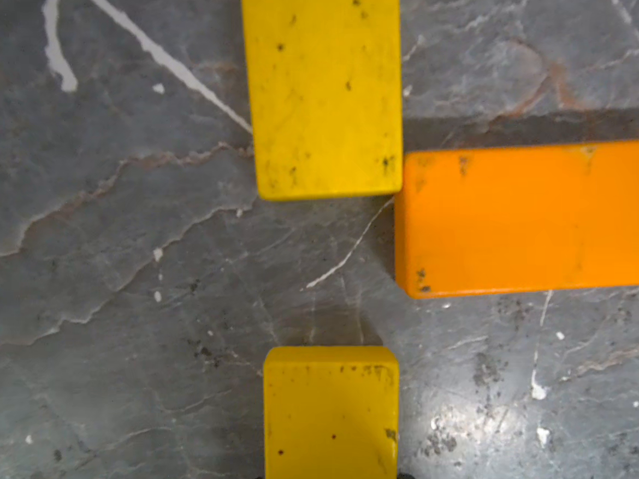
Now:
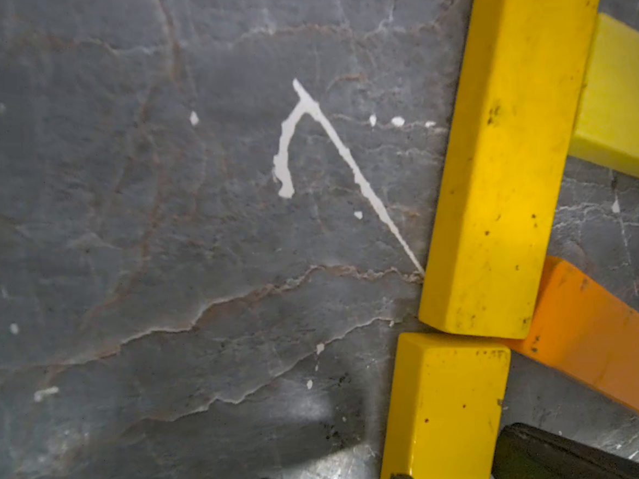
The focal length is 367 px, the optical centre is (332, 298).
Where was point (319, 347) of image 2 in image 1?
[156, 253]
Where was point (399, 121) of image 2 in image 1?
out of view
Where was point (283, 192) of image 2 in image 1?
[66, 85]
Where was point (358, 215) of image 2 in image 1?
[159, 88]
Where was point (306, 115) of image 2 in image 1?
out of view
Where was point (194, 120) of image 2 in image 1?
out of view
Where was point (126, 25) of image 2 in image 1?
out of view
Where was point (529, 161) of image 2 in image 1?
out of view
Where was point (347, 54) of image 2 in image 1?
out of view
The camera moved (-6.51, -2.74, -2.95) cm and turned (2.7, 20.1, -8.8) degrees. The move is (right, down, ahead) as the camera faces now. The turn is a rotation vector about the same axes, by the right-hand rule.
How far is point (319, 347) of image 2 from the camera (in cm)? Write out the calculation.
Same point in image 1: (156, 253)
Lens distortion: small
With the camera's turn undone = (156, 253) rotated by (-2.7, -20.1, 8.8) degrees = (-30, 215)
Disparity in x = -30 - 319 = -349 px
Pixels from centre = -30 - 332 = -362 px
Depth = (focal length * move right - pixels from centre * move ahead) / disparity = (367 * (-6.51) - (-362) * (-2.95)) / (-349) = (-2389.17 - 1067.9) / (-349) = -3457.07 / (-349) = 9.9 cm
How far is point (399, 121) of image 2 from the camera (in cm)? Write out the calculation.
Same point in image 1: out of view, so can't triangulate
Estimated depth ~ 9.6 cm
